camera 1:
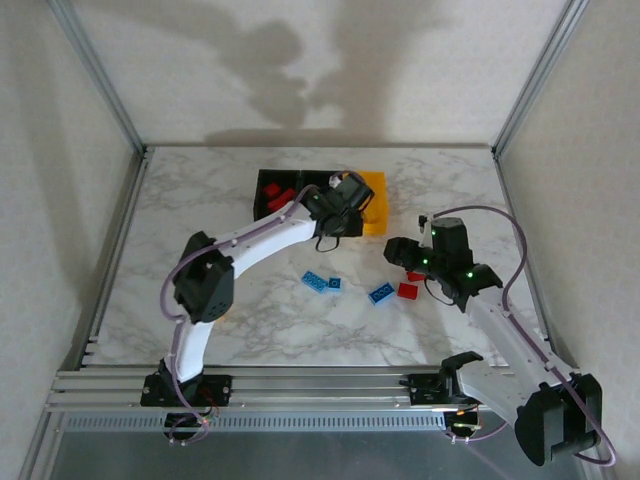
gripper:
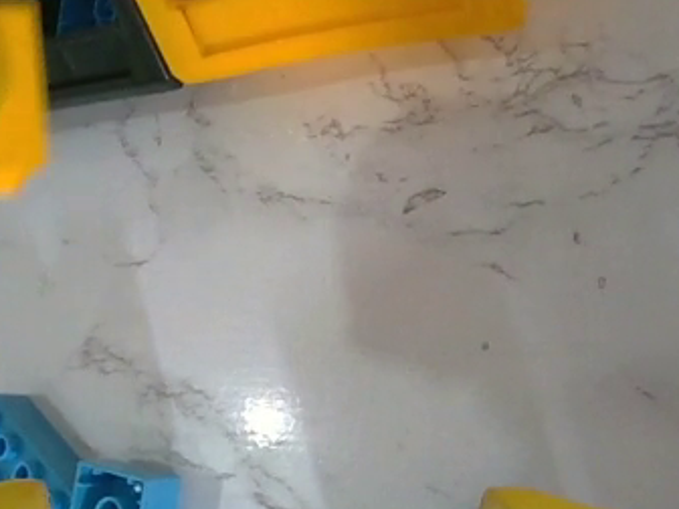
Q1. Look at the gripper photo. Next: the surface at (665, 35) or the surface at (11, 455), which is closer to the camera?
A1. When the surface at (665, 35) and the surface at (11, 455) are compared by distance to the camera, the closer is the surface at (665, 35).

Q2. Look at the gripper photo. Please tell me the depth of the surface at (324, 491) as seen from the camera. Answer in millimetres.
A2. Measured from the camera, the surface at (324, 491) is 254 millimetres away.

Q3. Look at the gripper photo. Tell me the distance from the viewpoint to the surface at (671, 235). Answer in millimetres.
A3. The surface at (671, 235) appears at a camera distance of 223 millimetres.

